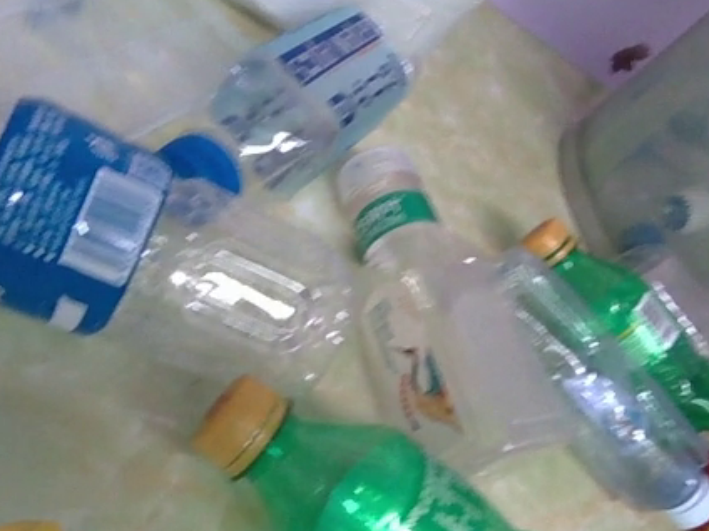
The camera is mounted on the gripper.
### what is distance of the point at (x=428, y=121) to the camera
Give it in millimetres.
The depth is 432 millimetres.

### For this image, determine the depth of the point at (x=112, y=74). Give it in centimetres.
It's 28.2 centimetres away.

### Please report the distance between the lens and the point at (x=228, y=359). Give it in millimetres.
210 millimetres.

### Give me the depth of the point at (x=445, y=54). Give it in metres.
I'd say 0.487 metres.

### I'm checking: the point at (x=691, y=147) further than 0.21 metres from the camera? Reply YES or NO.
YES.

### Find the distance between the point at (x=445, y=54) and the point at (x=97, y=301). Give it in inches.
Just about 14.4 inches.

